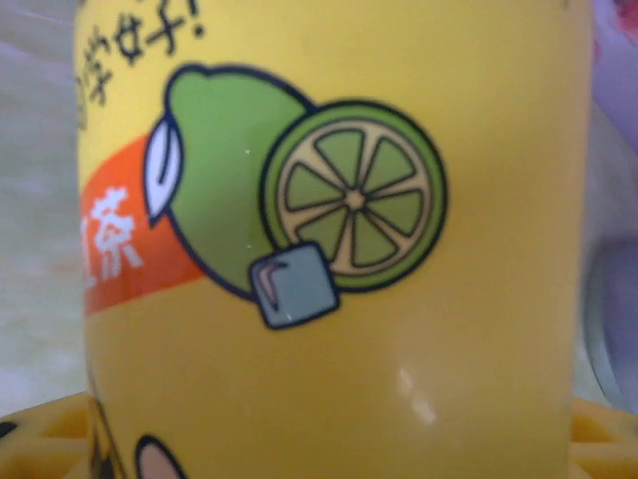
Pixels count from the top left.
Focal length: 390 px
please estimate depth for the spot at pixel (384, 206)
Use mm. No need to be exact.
48
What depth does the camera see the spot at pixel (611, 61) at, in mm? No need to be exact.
474
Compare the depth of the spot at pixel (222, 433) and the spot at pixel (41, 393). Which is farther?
spot at pixel (41, 393)
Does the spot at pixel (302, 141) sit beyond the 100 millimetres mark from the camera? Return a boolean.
false
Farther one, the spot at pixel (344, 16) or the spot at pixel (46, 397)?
spot at pixel (46, 397)
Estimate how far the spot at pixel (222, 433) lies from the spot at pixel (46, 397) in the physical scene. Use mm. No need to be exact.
172
